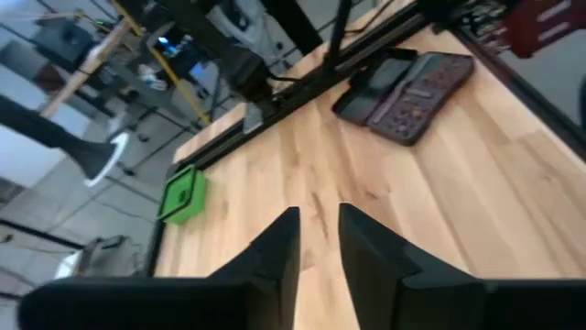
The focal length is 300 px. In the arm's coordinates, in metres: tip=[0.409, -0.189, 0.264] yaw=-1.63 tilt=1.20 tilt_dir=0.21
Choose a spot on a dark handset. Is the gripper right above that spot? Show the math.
Dark handset: at (408, 82)
Going straight down, the gripper lands: below the image
Offset right in the image ≈ 0.054 m
Offset up in the image ≈ 0.360 m
Image right, in the arm's axes = (cos(yaw), sin(yaw)) = (cos(-1.63), sin(-1.63)) = (-0.059, -0.998)
Image up, in the arm's axes = (-sin(yaw), cos(yaw)) = (0.998, -0.059)
Move = offset right * image right + offset up * image up = 0.054 * (-0.059, -0.998) + 0.360 * (0.998, -0.059) = (0.356, -0.075) m
Target = tip + move = (0.409, -0.189) + (0.356, -0.075) = (0.765, -0.264) m
Length of the move = sqrt(0.356^2 + (-0.075)^2) = 0.364 m
Lined up (within 0.02 m)? 0.364 >= 0.02, so no
